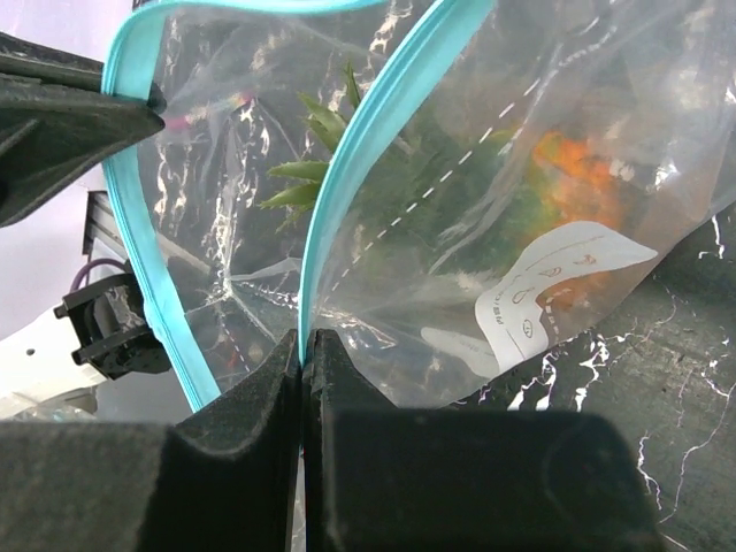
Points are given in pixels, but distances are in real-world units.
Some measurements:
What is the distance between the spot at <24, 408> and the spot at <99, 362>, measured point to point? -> Roughly 7.5 centimetres in a straight line.
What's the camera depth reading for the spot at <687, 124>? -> 27.1 centimetres.
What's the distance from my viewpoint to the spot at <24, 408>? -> I'd say 39.5 centimetres.
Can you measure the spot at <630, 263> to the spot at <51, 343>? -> Best guess: 42.3 centimetres.
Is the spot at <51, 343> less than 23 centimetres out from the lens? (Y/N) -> N
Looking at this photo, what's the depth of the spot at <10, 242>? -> 60.9 centimetres, roughly.
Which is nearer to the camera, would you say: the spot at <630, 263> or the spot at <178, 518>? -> The spot at <178, 518> is in front.
